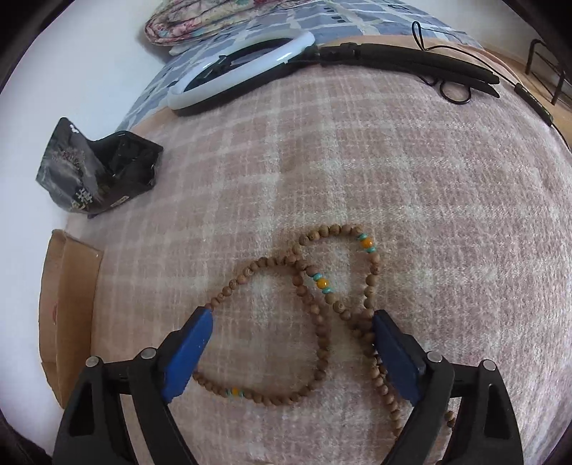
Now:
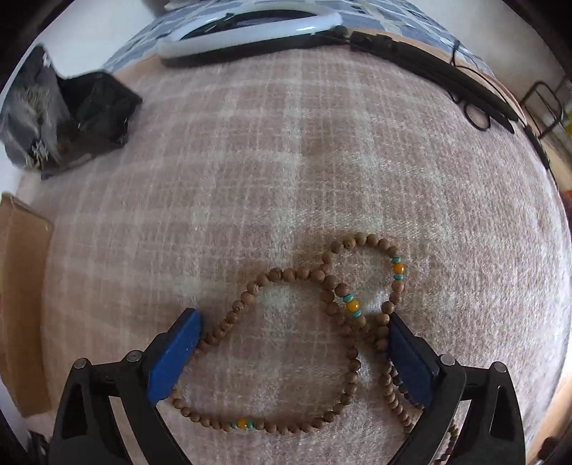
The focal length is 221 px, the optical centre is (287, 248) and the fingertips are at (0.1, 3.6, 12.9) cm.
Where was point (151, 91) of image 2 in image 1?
[168, 139]
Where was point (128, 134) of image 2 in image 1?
[155, 177]
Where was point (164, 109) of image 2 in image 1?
[180, 154]
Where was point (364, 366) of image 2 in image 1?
[339, 345]
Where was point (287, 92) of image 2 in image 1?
[268, 122]
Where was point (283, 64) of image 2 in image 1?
[265, 97]
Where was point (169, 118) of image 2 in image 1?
[184, 161]
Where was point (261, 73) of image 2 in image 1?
[248, 109]
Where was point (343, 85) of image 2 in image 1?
[313, 103]
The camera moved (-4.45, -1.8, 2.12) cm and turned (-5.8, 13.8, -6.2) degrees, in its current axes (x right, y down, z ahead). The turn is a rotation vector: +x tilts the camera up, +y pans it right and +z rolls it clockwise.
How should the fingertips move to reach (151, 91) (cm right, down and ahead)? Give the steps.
Same point in image 1: (168, 139)
Lens distortion: too large to triangulate
Depth ~ 16.0 cm
Right of the camera ~ -14.9 cm
Down from the camera ~ -17.2 cm
Offset = (right, down, depth) - fingertips = (-14.9, -17.2, 16.0) - (0.1, 3.6, 12.9) = (-15.0, -20.8, 3.1) cm
Between the fingers? no
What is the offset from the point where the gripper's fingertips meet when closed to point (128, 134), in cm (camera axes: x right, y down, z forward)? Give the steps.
Same point in image 1: (155, 177)
Lens distortion: too large to triangulate
Depth ~ 14.6 cm
Right of the camera ~ -15.0 cm
Down from the camera ~ -10.8 cm
Offset = (right, down, depth) - fingertips = (-15.0, -10.8, 14.6) - (0.1, 3.6, 12.9) = (-15.1, -14.4, 1.7) cm
Between the fingers? no
